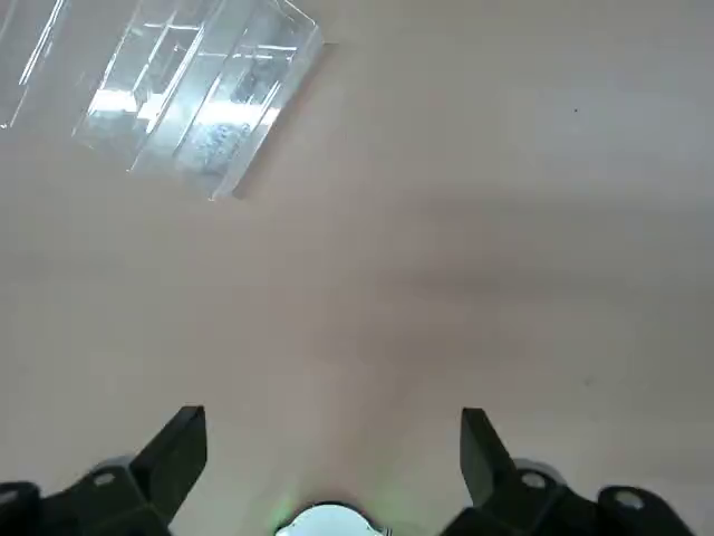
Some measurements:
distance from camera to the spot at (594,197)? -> 57.7cm
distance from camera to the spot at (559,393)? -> 65.7cm
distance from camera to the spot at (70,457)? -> 69.8cm
